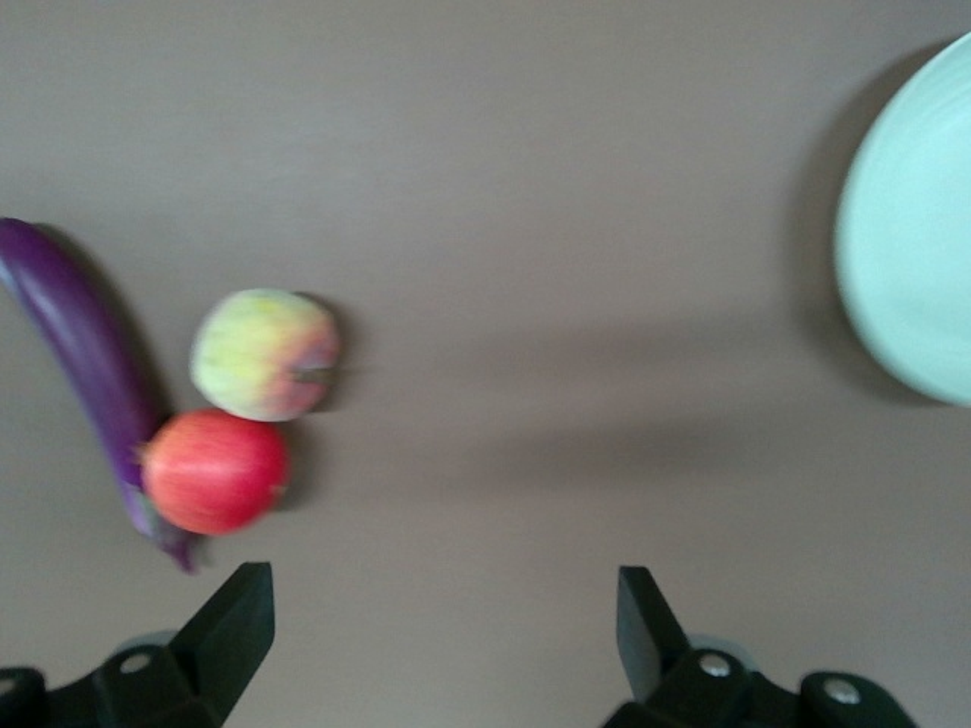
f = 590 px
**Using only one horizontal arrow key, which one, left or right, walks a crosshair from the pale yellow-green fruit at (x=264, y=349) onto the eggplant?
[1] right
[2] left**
2

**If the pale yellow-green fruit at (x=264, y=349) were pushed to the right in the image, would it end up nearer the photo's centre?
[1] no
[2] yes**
2

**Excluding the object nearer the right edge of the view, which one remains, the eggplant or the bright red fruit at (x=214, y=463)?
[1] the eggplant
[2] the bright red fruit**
1

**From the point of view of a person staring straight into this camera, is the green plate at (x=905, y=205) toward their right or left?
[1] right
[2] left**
2

